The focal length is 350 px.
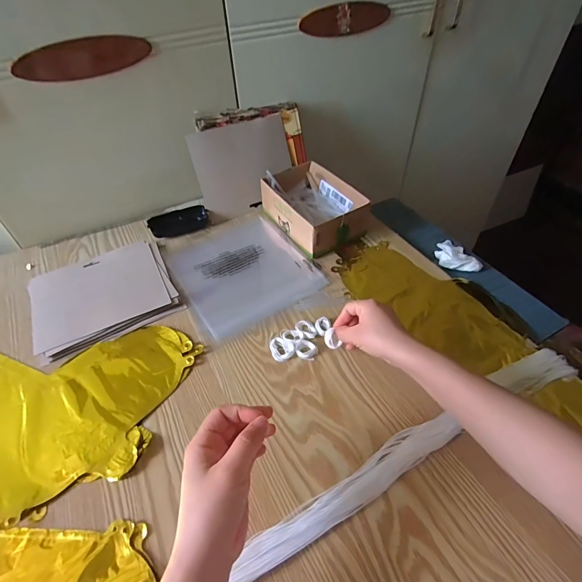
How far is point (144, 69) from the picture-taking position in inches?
24.38

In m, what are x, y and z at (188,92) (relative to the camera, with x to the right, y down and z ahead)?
(-0.192, -0.373, 0.664)

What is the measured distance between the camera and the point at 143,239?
0.664 m

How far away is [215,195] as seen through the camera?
0.700 meters

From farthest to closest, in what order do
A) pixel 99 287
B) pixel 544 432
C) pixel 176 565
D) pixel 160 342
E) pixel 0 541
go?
pixel 99 287, pixel 160 342, pixel 0 541, pixel 544 432, pixel 176 565

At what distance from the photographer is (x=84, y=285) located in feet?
1.924

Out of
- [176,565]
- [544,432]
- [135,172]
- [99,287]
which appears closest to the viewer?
[176,565]

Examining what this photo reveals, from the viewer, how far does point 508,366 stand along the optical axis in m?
0.468

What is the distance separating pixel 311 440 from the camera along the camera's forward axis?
1.350 ft

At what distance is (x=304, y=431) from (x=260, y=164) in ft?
1.722

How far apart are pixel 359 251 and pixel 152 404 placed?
412 millimetres

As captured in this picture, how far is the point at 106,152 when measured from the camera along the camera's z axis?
65.8 cm

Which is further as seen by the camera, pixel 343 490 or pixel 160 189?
pixel 160 189

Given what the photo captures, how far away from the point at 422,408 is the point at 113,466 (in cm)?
36.5

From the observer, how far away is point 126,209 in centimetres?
71.5

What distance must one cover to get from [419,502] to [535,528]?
11.0 cm

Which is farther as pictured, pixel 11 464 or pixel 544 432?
pixel 11 464

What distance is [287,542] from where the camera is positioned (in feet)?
1.109

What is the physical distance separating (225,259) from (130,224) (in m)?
0.243

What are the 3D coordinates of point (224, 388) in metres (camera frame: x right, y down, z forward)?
(-0.087, 0.126, 0.460)

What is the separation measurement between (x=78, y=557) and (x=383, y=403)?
13.91 inches

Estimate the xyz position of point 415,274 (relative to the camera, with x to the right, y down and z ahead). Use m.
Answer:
(0.204, -0.027, 0.577)

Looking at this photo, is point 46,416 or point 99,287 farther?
point 99,287
